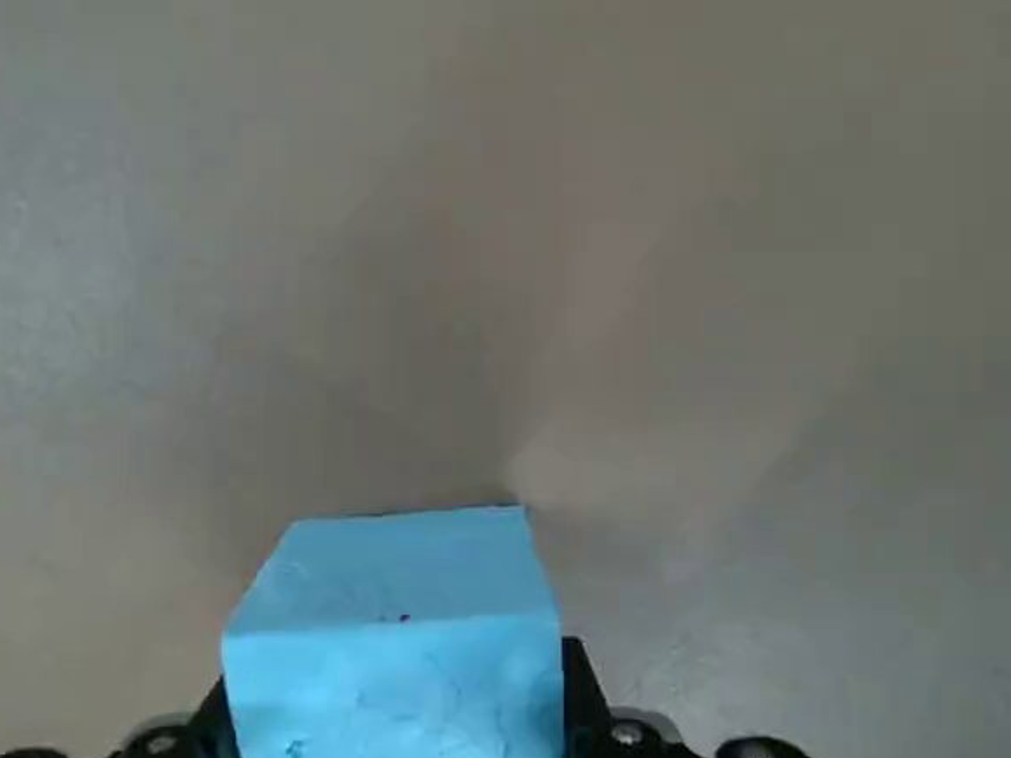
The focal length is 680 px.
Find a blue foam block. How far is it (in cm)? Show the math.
Location: (392, 641)
Endpoints: (225, 683), (560, 670)
Size in the image = √((560 − 225)² + (683 − 670)²) = 335 px
True size ≈ 5.8 cm
Distance from the camera = focal length × true size / size in the image = 680 × 5.8 / 335 = 11.8 cm
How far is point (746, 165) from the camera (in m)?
0.157
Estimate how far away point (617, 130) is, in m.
0.155
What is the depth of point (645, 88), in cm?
15.3
